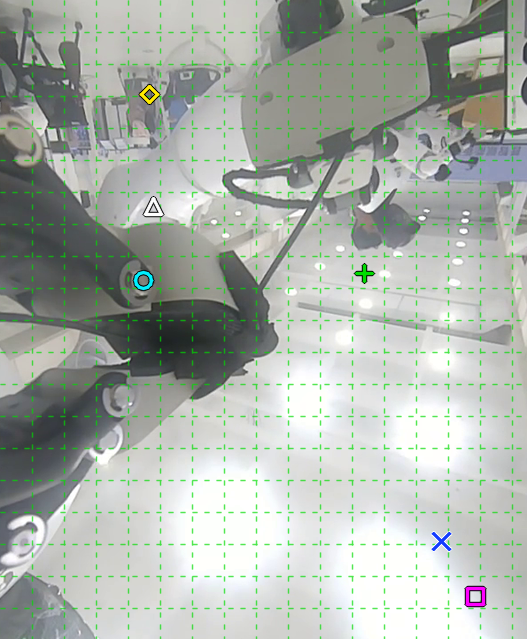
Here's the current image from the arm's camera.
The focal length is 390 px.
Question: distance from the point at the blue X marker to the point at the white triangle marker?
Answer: about 4.61 m

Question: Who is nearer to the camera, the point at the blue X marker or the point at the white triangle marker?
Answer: the point at the white triangle marker

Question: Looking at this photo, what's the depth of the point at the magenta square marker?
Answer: about 3.58 m

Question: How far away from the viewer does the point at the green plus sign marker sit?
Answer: about 7.42 m

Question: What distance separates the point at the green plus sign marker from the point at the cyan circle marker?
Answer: about 7.58 m

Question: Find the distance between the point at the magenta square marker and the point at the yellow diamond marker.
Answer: about 5.92 m

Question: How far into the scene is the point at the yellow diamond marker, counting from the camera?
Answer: about 4.40 m

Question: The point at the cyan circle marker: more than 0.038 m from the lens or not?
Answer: yes

